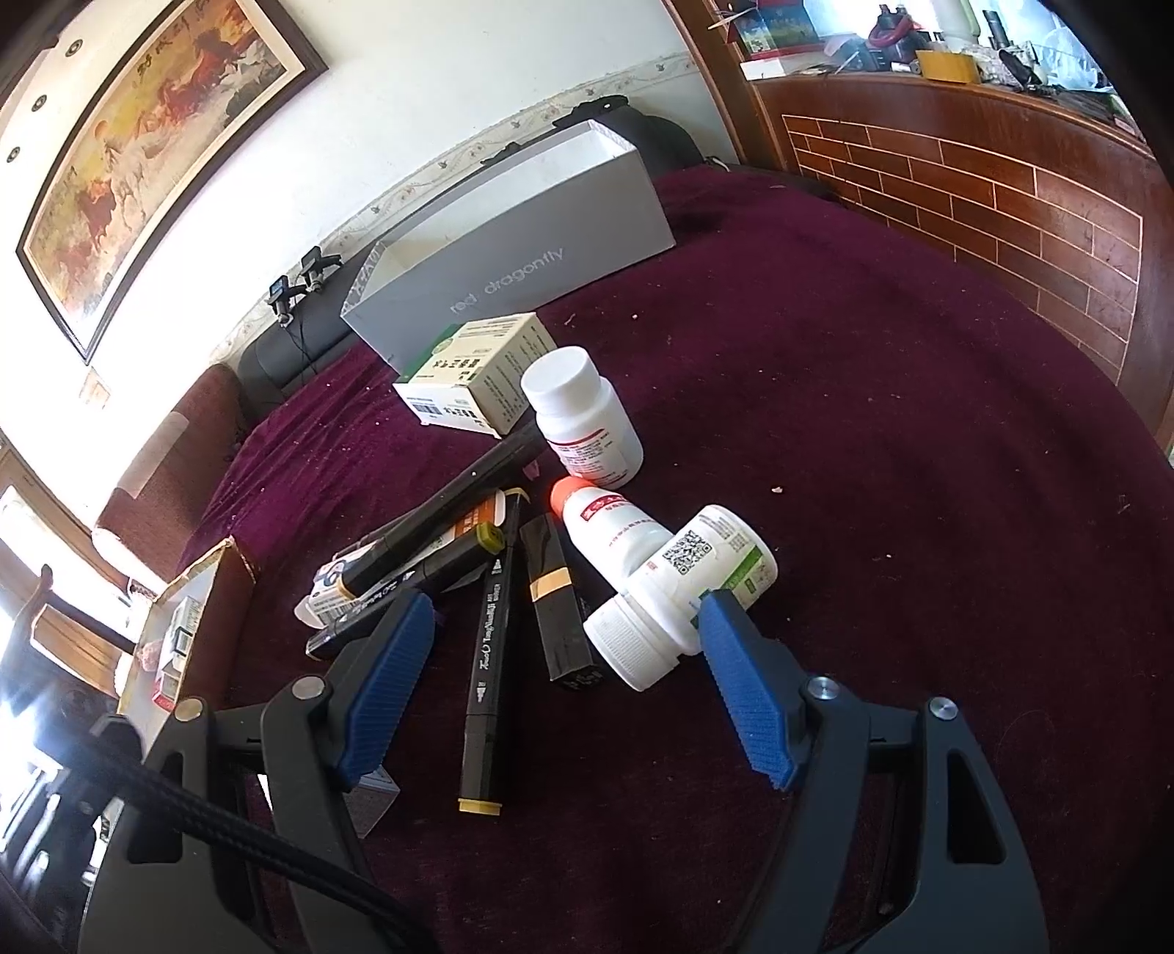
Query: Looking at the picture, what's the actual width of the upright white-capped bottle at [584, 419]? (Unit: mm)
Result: 34 millimetres
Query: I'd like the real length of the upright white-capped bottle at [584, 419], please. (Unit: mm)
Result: 64 millimetres
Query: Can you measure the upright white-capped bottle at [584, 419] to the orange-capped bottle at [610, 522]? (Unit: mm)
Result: 44 millimetres
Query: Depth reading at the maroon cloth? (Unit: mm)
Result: 129 millimetres
